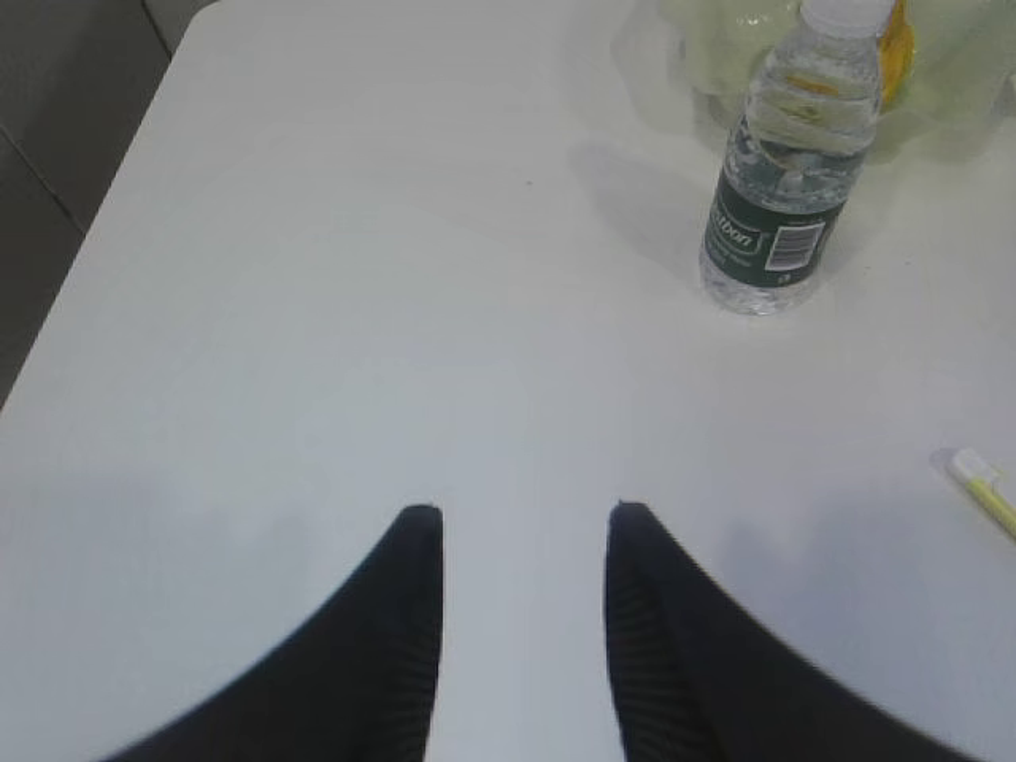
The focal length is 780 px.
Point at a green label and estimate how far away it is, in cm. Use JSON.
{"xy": [764, 246], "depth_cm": 36.4}
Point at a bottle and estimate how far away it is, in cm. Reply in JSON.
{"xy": [802, 135], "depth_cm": 31.9}
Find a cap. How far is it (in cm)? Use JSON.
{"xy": [851, 23], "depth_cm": 28.0}
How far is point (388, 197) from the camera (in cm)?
47.1
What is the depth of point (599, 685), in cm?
31.7
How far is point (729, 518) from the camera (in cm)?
35.2
